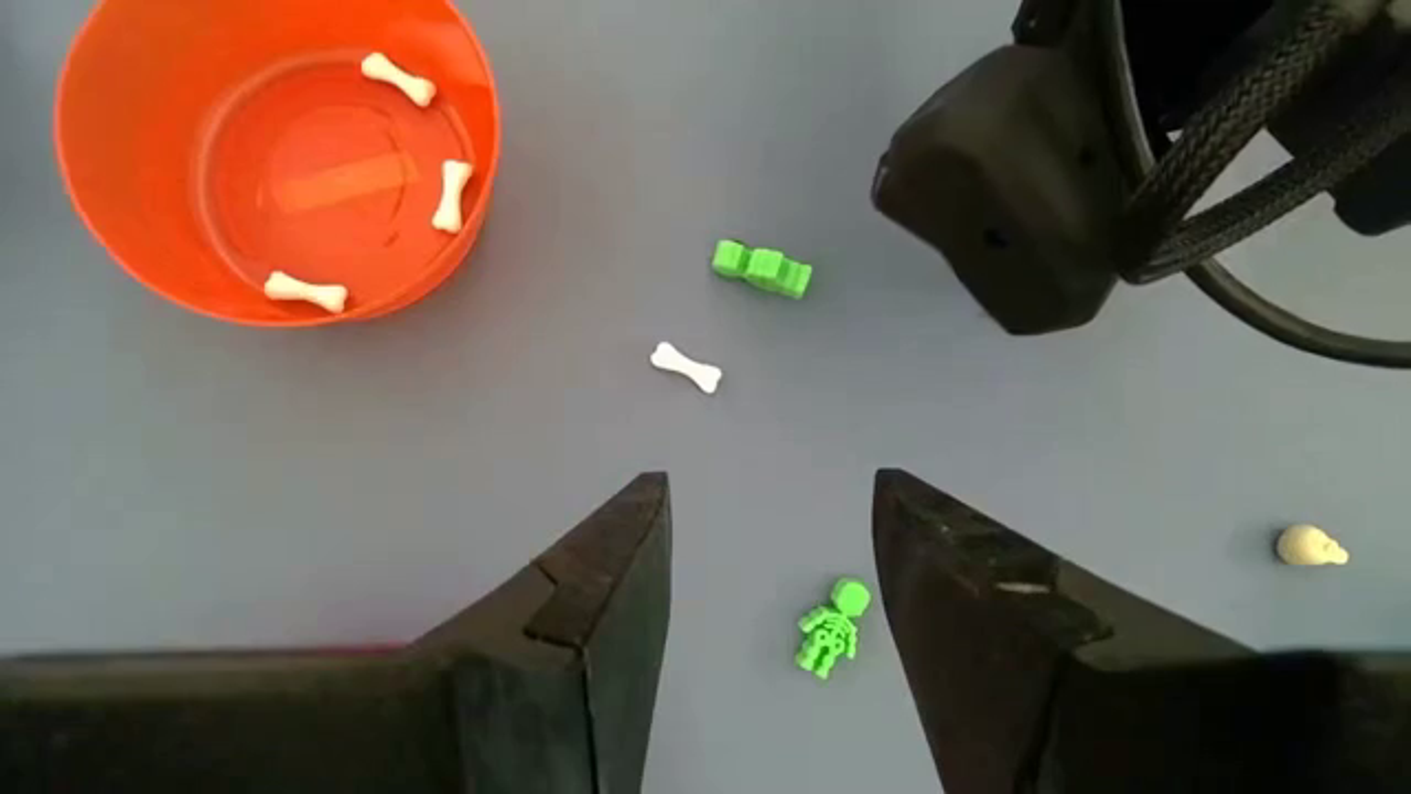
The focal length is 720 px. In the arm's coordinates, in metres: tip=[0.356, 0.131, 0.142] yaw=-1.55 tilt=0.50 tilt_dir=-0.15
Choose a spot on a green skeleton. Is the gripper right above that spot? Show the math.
Green skeleton: at (832, 629)
Where the gripper would land: (694, 501)
Gap right in the picture ≈ 0.046 m
Gap up in the picture ≈ -0.043 m
Picture right, in the arm's axes = (cos(yaw), sin(yaw)) = (cos(-1.55), sin(-1.55)) = (0.021, -1.000)
Picture up, in the arm's axes = (-sin(yaw), cos(yaw)) = (1.000, 0.021)
Move = gap right × picture right + gap up × picture up = 0.046 × (0.021, -1.000) + (-0.043) × (1.000, 0.021) = (-0.042, -0.047) m
Target = tip + move = (0.356, 0.131) + (-0.042, -0.047) = (0.314, 0.084) m
Distance to move = √((-0.042)² + (-0.047)²) = 0.063 m
Lined up (within 0.02 m)? 0.063 ≥ 0.02, so no
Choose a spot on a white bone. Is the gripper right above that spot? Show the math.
White bone: at (686, 367)
Where the gripper would land: (694, 501)
Gap right in the picture ≈ -0.004 m
Gap up in the picture ≈ 0.046 m
Picture right, in the arm's axes = (cos(yaw), sin(yaw)) = (cos(-1.55), sin(-1.55)) = (0.021, -1.000)
Picture up, in the arm's axes = (-sin(yaw), cos(yaw)) = (1.000, 0.021)
Move = gap right × picture right + gap up × picture up = -0.004 × (0.021, -1.000) + 0.046 × (1.000, 0.021) = (0.046, 0.005) m
Target = tip + move = (0.356, 0.131) + (0.046, 0.005) = (0.402, 0.136) m
Distance to move = √(0.046² + 0.005²) = 0.046 m
Lined up (within 0.02 m)? 0.046 ≥ 0.02, so no
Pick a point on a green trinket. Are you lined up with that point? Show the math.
Green trinket: at (761, 272)
Where the gripper would land: (694, 501)
Gap right in the picture ≈ 0.021 m
Gap up in the picture ≈ 0.079 m
Picture right, in the arm's axes = (cos(yaw), sin(yaw)) = (cos(-1.55), sin(-1.55)) = (0.021, -1.000)
Picture up, in the arm's axes = (-sin(yaw), cos(yaw)) = (1.000, 0.021)
Move = gap right × picture right + gap up × picture up = 0.021 × (0.021, -1.000) + 0.079 × (1.000, 0.021) = (0.079, -0.019) m
Target = tip + move = (0.356, 0.131) + (0.079, -0.019) = (0.435, 0.112) m
Distance to move = √(0.079² + (-0.019)²) = 0.081 m
Lined up (within 0.02 m)? 0.081 ≥ 0.02, so no
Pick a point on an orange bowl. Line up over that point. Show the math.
Orange bowl: at (276, 155)
Where the gripper would land: (694, 501)
Gap right in the picture ≈ -0.145 m
Gap up in the picture ≈ 0.115 m
Picture right, in the arm's axes = (cos(yaw), sin(yaw)) = (cos(-1.55), sin(-1.55)) = (0.021, -1.000)
Picture up, in the arm's axes = (-sin(yaw), cos(yaw)) = (1.000, 0.021)
Move = gap right × picture right + gap up × picture up = -0.145 × (0.021, -1.000) + 0.115 × (1.000, 0.021) = (0.112, 0.147) m
Target = tip + move = (0.356, 0.131) + (0.112, 0.147) = (0.468, 0.278) m
Distance to move = √(0.112² + 0.147²) = 0.185 m
Already lined up (within 0.02 m)? 0.185 ≥ 0.02, so no
